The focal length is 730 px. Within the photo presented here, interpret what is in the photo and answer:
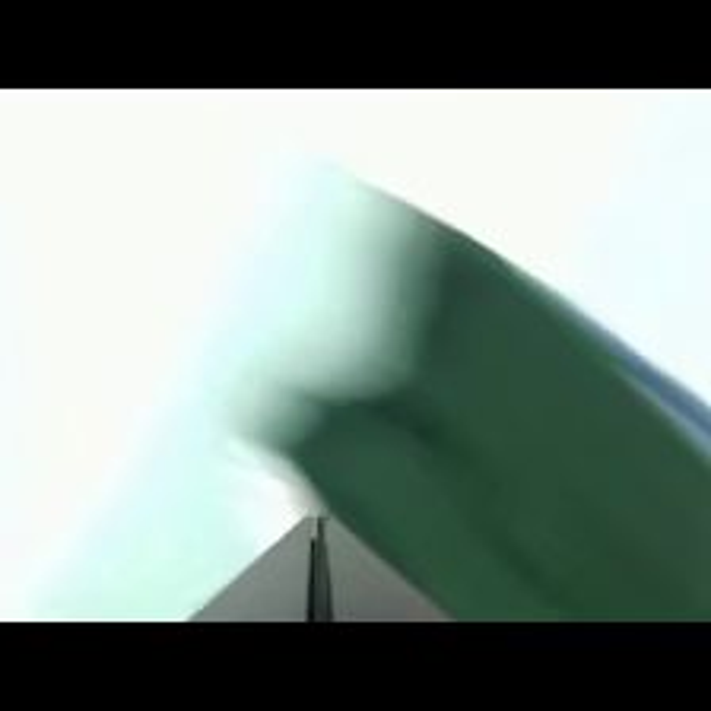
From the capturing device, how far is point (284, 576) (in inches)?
6.03

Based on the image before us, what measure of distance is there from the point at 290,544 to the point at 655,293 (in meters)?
0.360

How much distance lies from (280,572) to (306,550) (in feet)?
0.059

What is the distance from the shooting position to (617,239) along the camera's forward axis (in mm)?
448

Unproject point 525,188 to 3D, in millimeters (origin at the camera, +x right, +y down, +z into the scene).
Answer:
(136, -130, 459)

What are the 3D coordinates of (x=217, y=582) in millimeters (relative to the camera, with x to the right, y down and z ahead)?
(-67, 137, 531)

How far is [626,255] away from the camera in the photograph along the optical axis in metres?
0.447

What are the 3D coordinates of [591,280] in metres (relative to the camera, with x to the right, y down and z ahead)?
(0.176, -0.071, 0.451)

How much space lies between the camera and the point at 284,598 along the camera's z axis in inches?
5.62

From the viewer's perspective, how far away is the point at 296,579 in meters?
0.155

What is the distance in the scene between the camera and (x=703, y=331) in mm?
440

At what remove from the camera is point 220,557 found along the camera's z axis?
0.528m

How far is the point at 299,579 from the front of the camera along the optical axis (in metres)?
0.157

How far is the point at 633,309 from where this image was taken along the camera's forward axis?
0.447m
